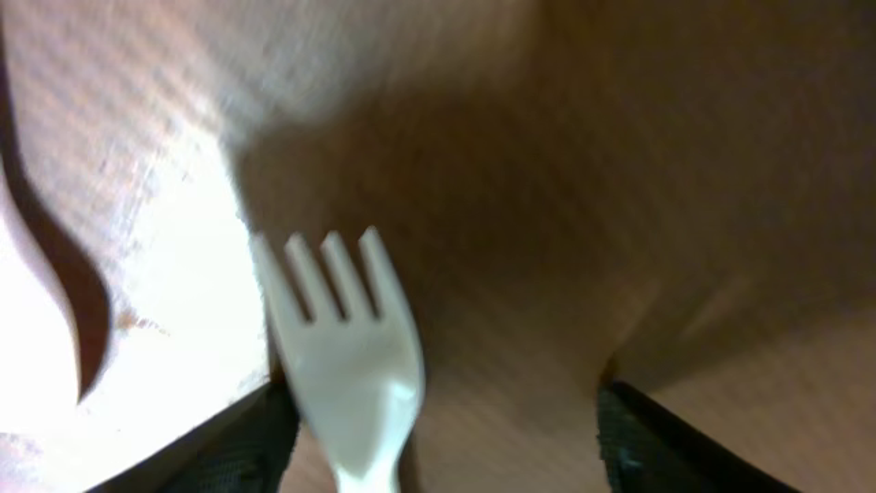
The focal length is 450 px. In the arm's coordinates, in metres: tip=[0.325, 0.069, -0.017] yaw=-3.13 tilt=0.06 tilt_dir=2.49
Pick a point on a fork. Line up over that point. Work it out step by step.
Fork: pixel (351, 355)
Where the gripper would land: (437, 404)
Offset right in the image ≈ -0.017 m
Offset up in the image ≈ 0.015 m
Image right, in the arm's axes = (cos(yaw), sin(yaw)) = (cos(-3.13), sin(-3.13)) = (-1.000, -0.012)
Image up, in the arm's axes = (-sin(yaw), cos(yaw)) = (0.012, -1.000)
Move = offset right * image right + offset up * image up = -0.017 * (-1.000, -0.012) + 0.015 * (0.012, -1.000) = (0.017, -0.015) m
New position = tip + move = (0.325, 0.069) + (0.017, -0.015) = (0.342, 0.054) m
Length of the move = sqrt(0.017^2 + (-0.015)^2) = 0.023 m
Lined up already (within 0.02 m)? 0.023 >= 0.02, so no
